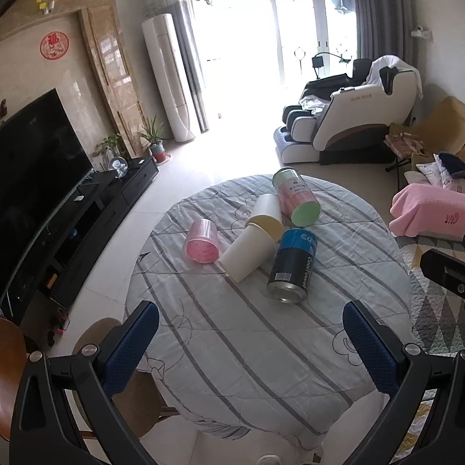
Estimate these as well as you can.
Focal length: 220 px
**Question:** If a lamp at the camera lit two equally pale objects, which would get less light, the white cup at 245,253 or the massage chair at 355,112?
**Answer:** the massage chair

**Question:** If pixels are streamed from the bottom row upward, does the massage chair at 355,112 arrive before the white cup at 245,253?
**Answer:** no

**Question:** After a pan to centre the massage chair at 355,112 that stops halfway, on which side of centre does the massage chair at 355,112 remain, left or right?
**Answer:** right

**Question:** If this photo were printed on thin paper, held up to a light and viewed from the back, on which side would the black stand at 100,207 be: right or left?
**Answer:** right

